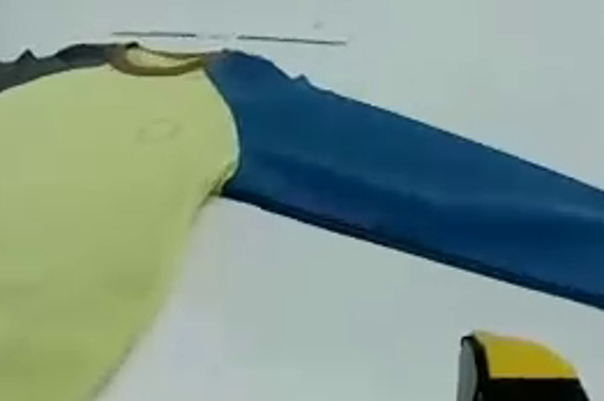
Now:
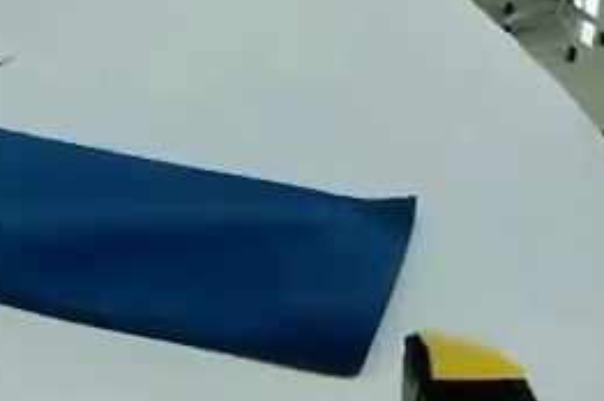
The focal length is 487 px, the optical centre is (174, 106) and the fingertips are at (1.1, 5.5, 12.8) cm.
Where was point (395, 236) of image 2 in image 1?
out of view
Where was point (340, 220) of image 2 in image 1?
out of view
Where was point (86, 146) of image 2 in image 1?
[454, 134]
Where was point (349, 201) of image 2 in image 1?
out of view
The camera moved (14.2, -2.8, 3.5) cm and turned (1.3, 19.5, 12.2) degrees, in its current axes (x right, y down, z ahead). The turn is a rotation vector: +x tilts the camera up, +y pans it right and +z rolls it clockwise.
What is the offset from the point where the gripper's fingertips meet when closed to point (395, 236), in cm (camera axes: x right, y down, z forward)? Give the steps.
Match in image 1: out of view, so can't triangulate
Depth: about 18.9 cm
Right of the camera: about 9.5 cm
Down from the camera: about 5.6 cm
Offset = (right, down, depth) - fingertips = (9.5, 5.6, 18.9) - (1.1, 5.5, 12.8) = (8.4, 0.1, 6.1) cm
Between the fingers? no
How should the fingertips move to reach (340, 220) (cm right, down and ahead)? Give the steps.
Match in image 1: out of view, so can't triangulate
Depth: about 20.6 cm
Right of the camera: about 7.4 cm
Down from the camera: about 5.1 cm
Offset = (right, down, depth) - fingertips = (7.4, 5.1, 20.6) - (1.1, 5.5, 12.8) = (6.3, -0.4, 7.8) cm
Between the fingers? no
